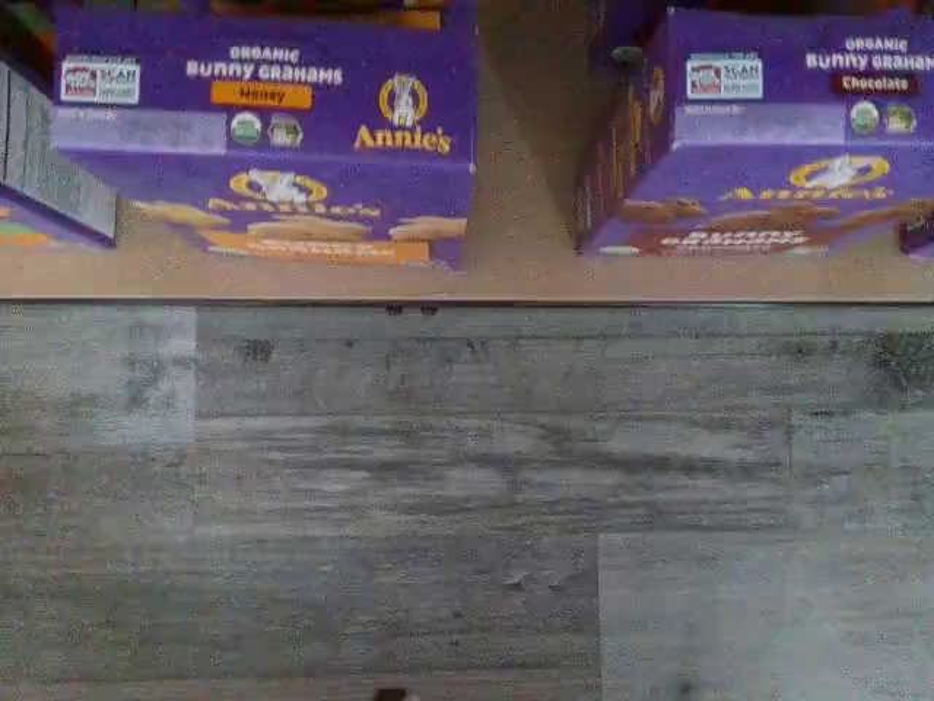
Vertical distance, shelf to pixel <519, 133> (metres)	0.00
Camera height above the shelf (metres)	0.49
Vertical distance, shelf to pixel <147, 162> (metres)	0.19
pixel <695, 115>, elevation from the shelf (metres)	0.20
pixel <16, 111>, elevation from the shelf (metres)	0.12
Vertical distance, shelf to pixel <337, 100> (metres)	0.20
